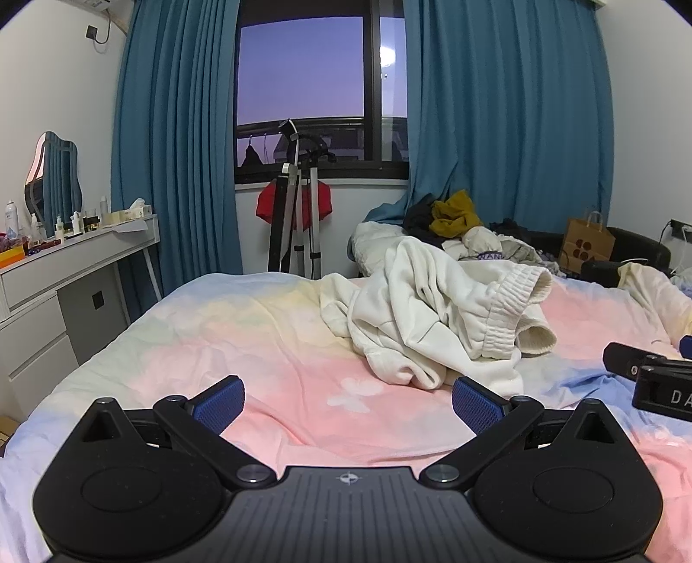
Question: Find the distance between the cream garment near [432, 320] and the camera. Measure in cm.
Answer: 44.2

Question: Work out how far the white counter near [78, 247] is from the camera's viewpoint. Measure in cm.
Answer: 106.9

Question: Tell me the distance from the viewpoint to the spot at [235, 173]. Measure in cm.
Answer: 180.9

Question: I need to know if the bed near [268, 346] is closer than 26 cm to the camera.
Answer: No.

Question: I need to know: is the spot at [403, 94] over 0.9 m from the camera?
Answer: Yes.

